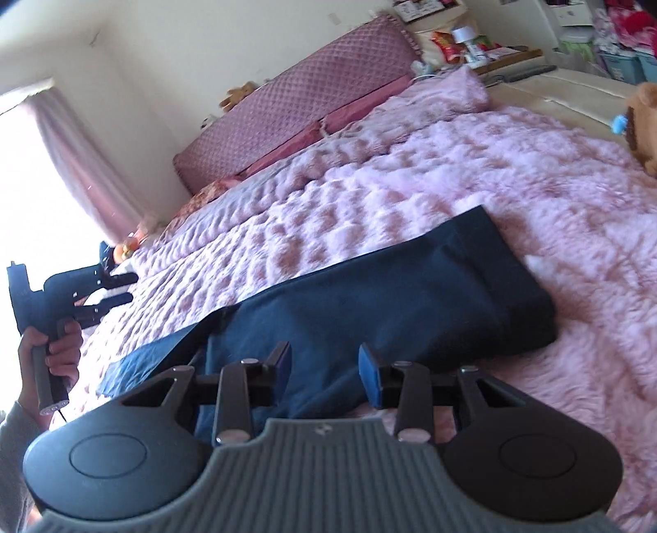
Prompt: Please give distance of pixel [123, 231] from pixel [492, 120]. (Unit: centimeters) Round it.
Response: 212 cm

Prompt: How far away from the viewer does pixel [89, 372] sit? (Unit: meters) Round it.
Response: 0.76 m

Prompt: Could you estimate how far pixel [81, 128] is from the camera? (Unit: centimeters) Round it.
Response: 150 cm

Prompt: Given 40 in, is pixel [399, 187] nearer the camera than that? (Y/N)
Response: Y

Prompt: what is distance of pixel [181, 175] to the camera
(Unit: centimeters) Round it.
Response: 231 cm

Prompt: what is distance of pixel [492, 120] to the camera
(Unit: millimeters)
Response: 495 mm

